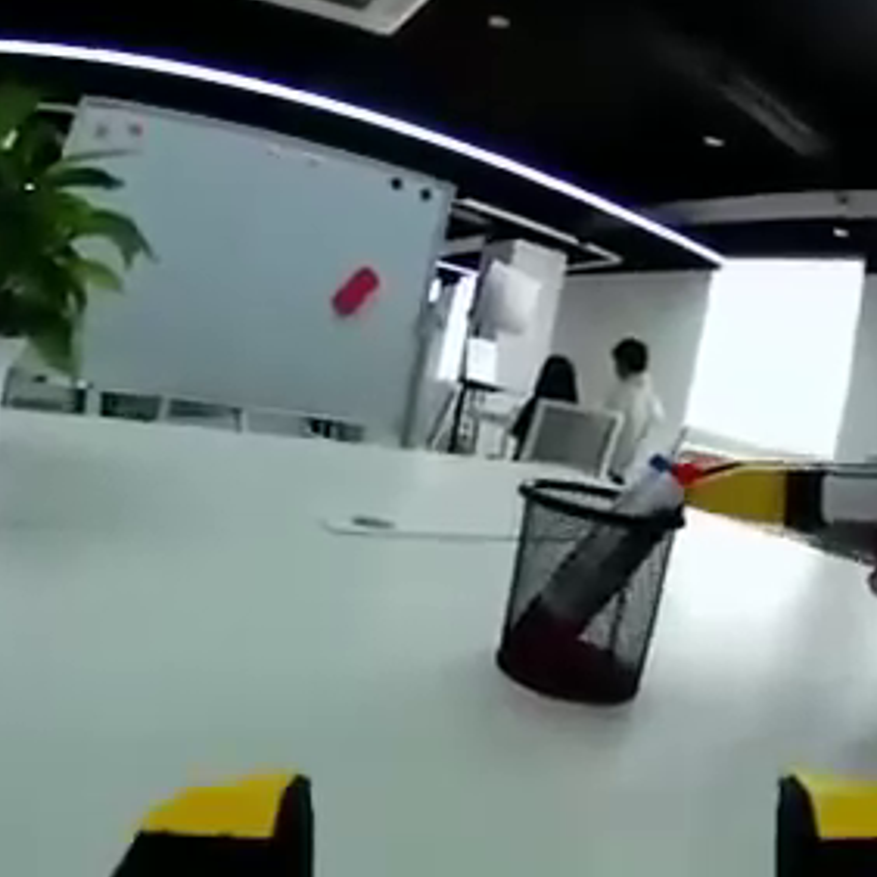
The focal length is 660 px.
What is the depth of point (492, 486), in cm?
97.2
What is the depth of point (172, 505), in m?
0.53
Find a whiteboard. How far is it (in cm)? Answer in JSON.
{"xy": [259, 222], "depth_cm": 121.2}
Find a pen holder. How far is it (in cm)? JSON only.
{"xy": [586, 595], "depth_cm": 31.5}
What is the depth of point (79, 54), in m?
2.44
